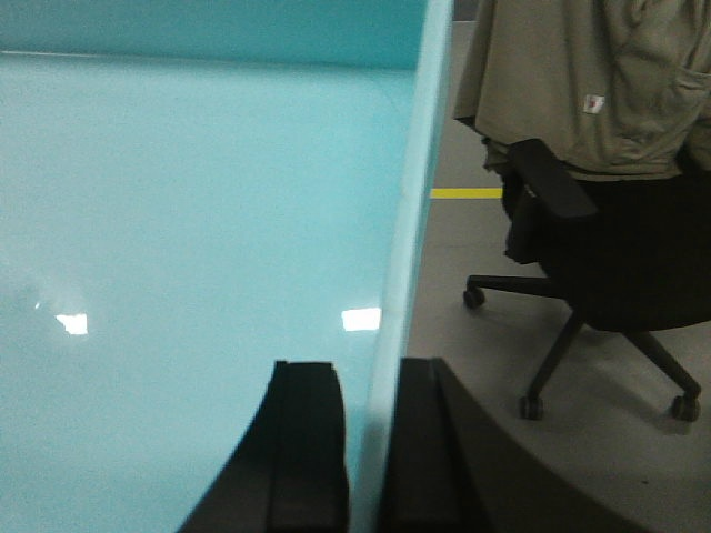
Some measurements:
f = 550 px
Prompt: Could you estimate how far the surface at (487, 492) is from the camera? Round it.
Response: ~7 centimetres

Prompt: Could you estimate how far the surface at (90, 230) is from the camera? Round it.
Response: ~22 centimetres

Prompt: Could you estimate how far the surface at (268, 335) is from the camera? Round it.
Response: ~20 centimetres

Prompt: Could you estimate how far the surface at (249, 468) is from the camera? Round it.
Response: ~8 centimetres

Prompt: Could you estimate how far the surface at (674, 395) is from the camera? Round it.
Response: ~139 centimetres

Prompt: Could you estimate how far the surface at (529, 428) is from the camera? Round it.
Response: ~135 centimetres

